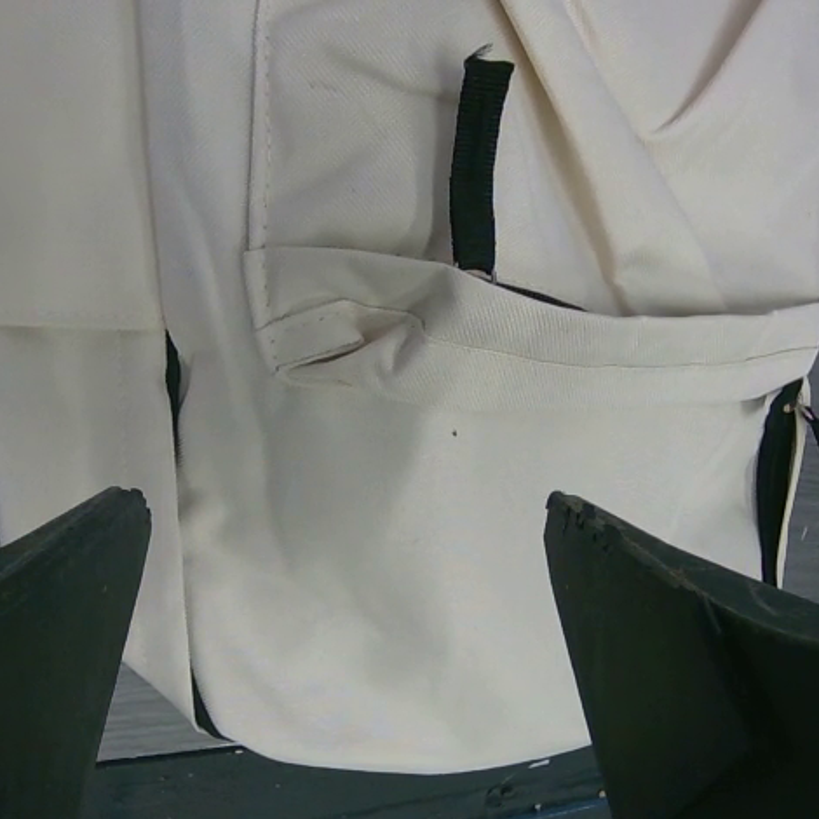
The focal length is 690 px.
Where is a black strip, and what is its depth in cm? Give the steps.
Position in the image: (485, 77)
Edge pixels: (468, 269), (487, 62)
Size in the image = √((487 − 468)² + (269 − 62)²) = 208 px
Real size ≈ 4.6 cm
Depth = focal length × real size / size in the image = 690 × 4.6 / 208 = 15.3 cm
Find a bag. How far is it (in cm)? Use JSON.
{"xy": [241, 178], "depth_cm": 17.1}
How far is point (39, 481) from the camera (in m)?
0.203
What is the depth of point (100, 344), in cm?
20.3
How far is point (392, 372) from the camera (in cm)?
18.3
